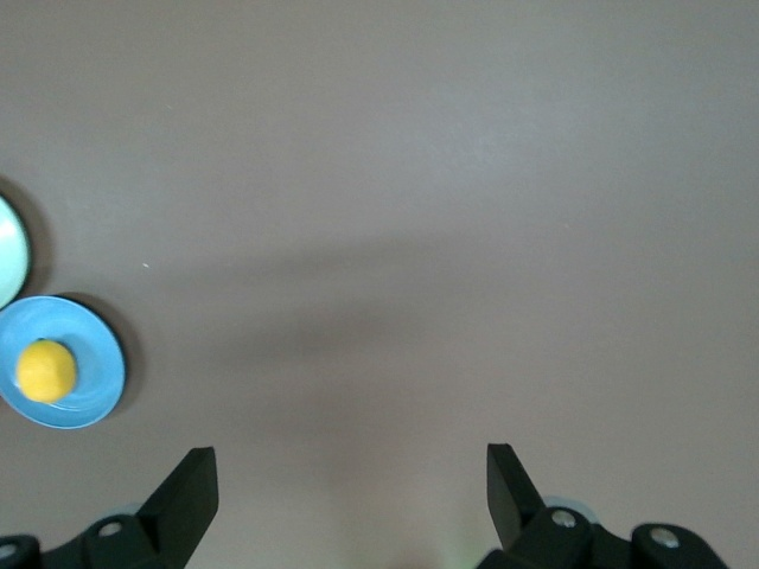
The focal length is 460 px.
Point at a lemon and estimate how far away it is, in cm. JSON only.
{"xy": [46, 371], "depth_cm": 60.9}
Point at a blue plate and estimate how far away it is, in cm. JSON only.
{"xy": [101, 379], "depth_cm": 66.2}
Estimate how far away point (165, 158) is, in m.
0.595
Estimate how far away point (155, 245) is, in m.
0.623
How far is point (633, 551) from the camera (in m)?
0.097
